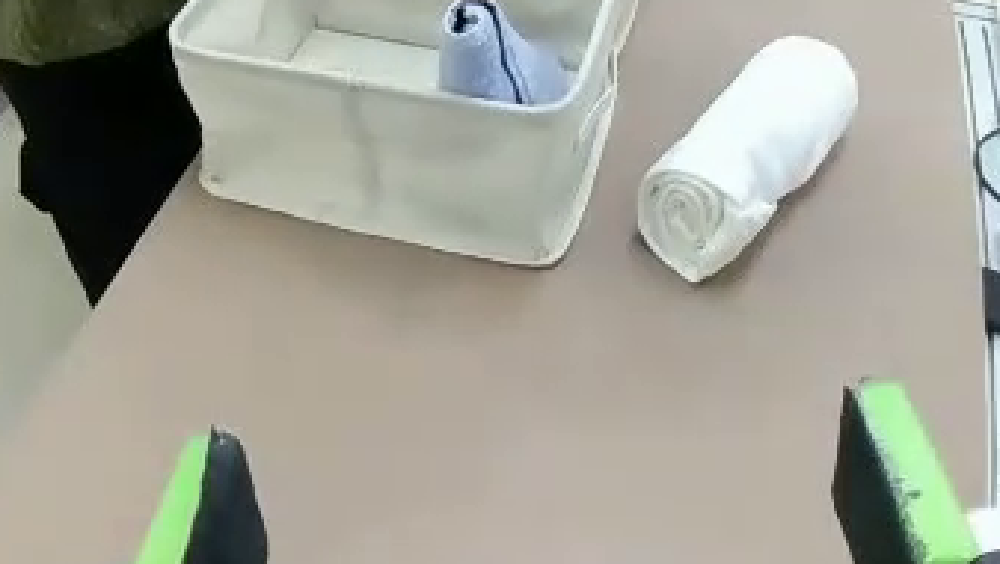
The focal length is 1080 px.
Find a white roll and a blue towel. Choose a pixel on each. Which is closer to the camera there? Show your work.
White roll: pixel (775, 123), depth ≈ 71.8 cm
Blue towel: pixel (491, 63), depth ≈ 64.3 cm
Comparison: 64.3 < 71.8
Closer to the camera: blue towel
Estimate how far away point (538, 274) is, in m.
0.722
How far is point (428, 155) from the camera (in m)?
0.683
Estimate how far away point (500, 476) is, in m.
0.607
